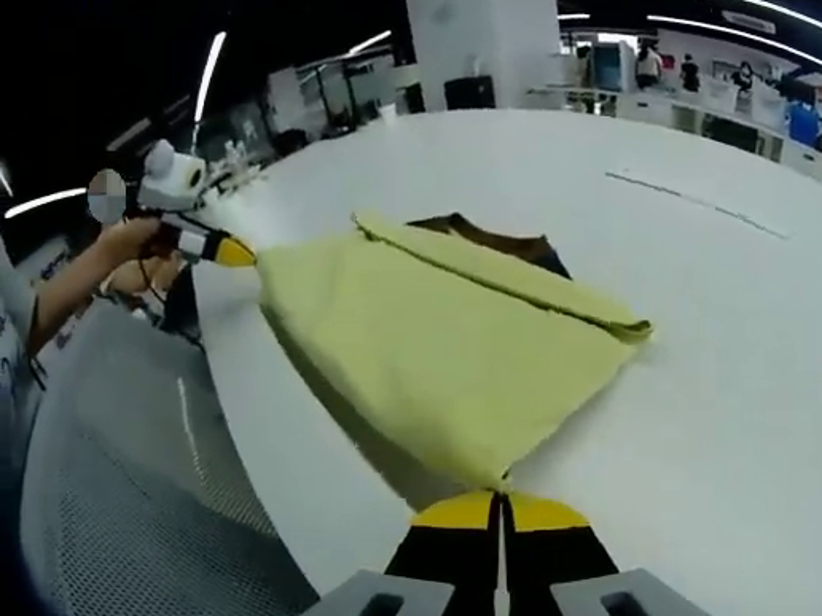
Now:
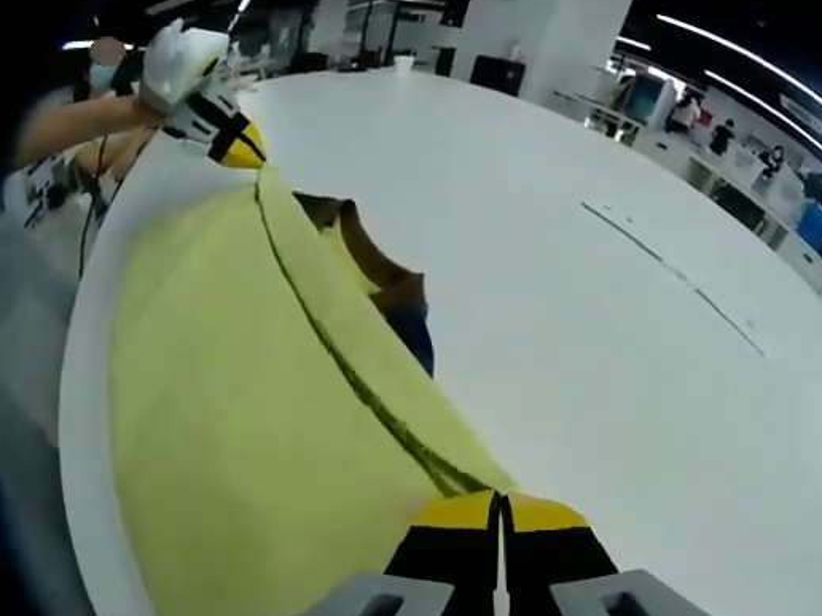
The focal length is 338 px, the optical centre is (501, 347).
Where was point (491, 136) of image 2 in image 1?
[511, 146]
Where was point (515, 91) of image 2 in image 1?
[492, 103]
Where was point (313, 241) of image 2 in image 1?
[447, 242]
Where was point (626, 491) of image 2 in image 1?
[719, 324]
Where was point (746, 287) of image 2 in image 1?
[754, 194]
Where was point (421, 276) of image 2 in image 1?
[543, 238]
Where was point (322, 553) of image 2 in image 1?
[561, 395]
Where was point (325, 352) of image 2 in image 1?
[502, 296]
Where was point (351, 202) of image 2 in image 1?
[456, 214]
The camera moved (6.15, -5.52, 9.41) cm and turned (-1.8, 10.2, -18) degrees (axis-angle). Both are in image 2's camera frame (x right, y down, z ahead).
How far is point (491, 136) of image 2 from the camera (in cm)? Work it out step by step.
Same point in image 1: (511, 146)
Lens distortion: too large to triangulate
Depth: about 50.9 cm
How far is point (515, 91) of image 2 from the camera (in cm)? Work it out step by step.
Same point in image 1: (492, 103)
Lens distortion: too large to triangulate
Depth: about 211.4 cm
